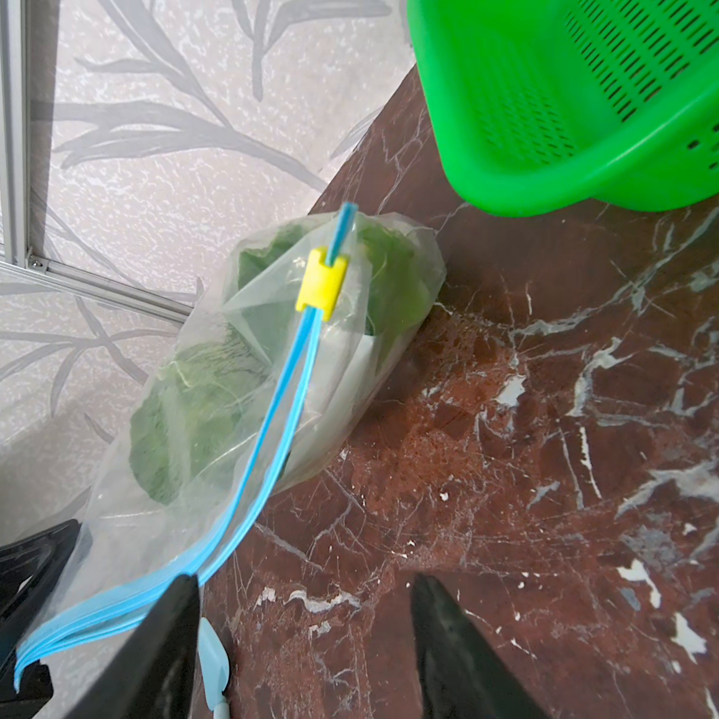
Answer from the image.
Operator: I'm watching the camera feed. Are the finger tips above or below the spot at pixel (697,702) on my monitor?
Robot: above
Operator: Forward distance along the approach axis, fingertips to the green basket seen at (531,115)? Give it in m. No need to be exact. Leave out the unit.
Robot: 0.20
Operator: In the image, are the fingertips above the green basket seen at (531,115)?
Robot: no
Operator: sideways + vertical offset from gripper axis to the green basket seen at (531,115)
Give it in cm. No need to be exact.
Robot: right: 13 / up: 10
